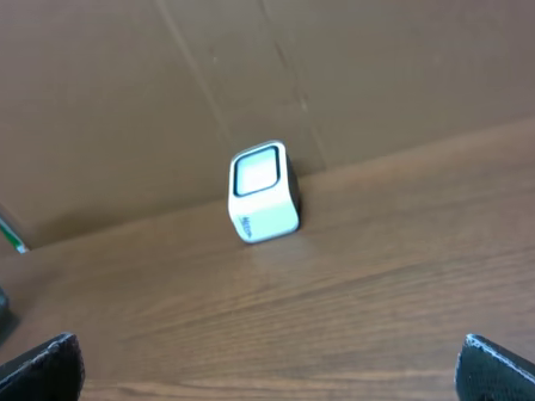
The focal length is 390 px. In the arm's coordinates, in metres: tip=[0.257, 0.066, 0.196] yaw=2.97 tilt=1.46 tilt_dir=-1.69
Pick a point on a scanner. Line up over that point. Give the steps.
Scanner: pixel (264, 192)
Spot straight below the gripper: below the picture
Gap right in the picture ≈ -0.074 m
Gap up in the picture ≈ 0.392 m
Picture right, in the arm's axes = (cos(yaw), sin(yaw)) = (cos(2.97), sin(2.97)) = (-0.985, 0.171)
Picture up, in the arm's axes = (-sin(yaw), cos(yaw)) = (-0.171, -0.985)
Move = gap right * picture right + gap up * picture up = -0.074 * (-0.985, 0.171) + 0.392 * (-0.171, -0.985) = (0.006, -0.399) m
Target = tip + move = (0.257, 0.066) + (0.006, -0.399) = (0.263, -0.333) m
Distance to move = sqrt(0.006^2 + (-0.399)^2) = 0.399 m
Already lined up (within 0.02 m)? 0.399 >= 0.02, so no
